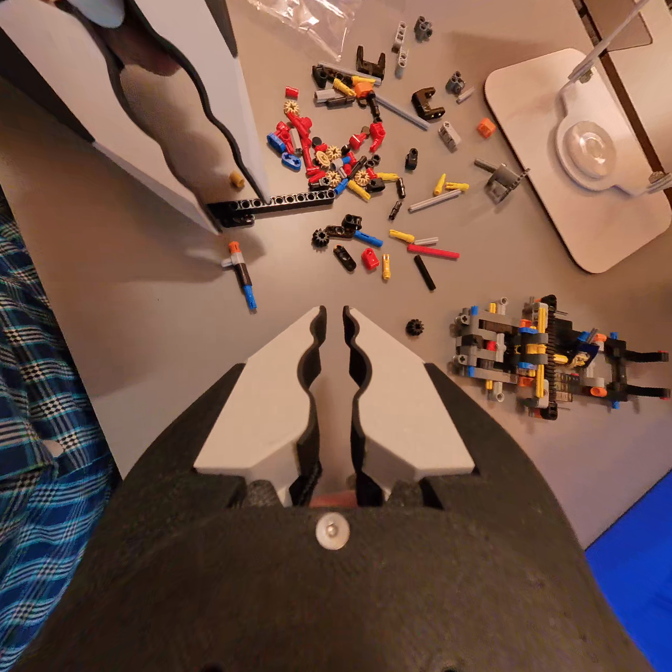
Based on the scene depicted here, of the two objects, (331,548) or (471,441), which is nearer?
(331,548)

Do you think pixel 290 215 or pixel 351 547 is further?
pixel 290 215

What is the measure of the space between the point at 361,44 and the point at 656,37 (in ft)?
1.38

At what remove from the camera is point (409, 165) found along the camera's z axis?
0.782 feet

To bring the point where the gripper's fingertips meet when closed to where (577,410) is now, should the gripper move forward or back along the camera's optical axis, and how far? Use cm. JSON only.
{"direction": "forward", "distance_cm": 10.1}

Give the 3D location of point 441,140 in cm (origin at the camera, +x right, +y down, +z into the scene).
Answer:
(9.6, -17.8, 25.7)

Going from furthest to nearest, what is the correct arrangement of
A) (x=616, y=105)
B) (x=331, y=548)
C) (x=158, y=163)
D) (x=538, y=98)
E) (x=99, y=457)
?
(x=616, y=105)
(x=538, y=98)
(x=99, y=457)
(x=158, y=163)
(x=331, y=548)

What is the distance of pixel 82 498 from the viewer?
158 millimetres

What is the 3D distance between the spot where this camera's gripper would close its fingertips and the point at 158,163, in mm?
113

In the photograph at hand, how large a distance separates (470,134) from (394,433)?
31.2 cm

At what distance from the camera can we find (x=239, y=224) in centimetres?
20.2

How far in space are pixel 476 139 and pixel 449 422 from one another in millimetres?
303

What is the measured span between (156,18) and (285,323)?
6.03 inches

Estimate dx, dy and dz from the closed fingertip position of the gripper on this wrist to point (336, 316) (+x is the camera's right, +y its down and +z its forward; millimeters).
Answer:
(0, 0, 60)

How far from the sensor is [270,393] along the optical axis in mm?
82

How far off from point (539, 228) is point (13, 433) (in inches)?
15.17

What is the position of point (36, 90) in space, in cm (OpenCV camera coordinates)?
(-11.8, -9.7, 11.1)

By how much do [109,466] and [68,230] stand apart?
0.493ft

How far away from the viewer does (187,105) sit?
0.21 meters

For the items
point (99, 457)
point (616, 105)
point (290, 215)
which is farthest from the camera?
point (616, 105)

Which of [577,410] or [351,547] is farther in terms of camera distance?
[577,410]

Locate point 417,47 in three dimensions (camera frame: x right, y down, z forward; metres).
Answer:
(0.077, -0.271, 0.265)

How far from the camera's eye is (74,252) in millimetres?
176

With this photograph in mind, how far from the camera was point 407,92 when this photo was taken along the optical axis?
0.26 m

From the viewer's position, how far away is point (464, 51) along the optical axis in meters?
0.28

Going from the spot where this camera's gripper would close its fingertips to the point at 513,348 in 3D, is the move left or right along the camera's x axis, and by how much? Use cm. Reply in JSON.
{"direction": "right", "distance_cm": 14.6}

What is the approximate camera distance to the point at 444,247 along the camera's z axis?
0.24 meters
